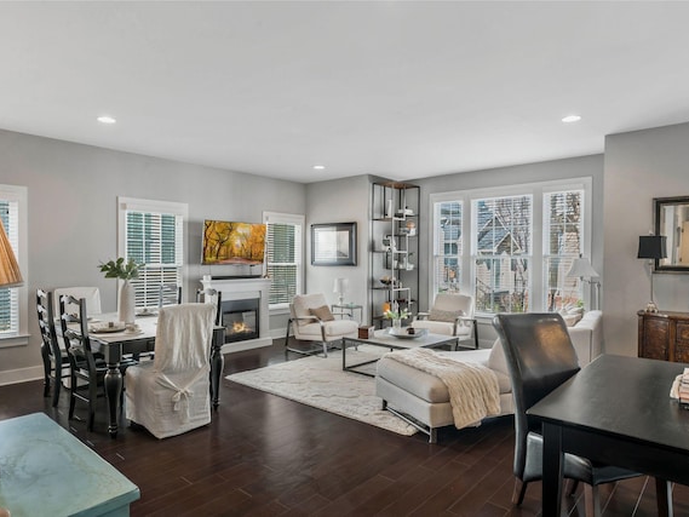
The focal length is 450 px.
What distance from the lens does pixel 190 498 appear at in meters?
2.57

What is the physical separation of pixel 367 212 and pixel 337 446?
4.55m

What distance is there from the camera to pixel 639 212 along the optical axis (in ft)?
15.8

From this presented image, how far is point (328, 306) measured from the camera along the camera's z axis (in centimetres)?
696

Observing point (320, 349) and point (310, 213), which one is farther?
point (310, 213)

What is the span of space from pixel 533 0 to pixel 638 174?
3.21 metres

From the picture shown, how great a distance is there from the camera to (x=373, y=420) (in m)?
3.80

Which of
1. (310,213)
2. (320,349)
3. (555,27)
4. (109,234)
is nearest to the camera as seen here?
(555,27)

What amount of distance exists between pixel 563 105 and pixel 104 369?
4.80 meters

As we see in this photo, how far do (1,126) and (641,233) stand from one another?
267 inches

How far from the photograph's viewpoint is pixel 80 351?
3.64m

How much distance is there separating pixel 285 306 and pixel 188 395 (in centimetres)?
426

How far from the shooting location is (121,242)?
18.4 ft

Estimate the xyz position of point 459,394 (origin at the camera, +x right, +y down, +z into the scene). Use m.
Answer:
(0.85, 1.01, 3.36)

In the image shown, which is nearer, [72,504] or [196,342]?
[72,504]

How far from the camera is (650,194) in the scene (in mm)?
4748

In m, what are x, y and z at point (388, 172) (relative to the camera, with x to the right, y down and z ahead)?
(0.69, -1.37, 7.16)

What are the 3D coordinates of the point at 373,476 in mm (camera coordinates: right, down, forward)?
(184, 1392, 2867)

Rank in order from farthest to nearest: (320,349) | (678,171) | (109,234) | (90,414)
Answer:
(320,349)
(109,234)
(678,171)
(90,414)

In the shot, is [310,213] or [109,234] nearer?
[109,234]

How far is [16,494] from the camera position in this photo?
104 cm

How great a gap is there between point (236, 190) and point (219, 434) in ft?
14.2

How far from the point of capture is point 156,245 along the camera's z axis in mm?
6010
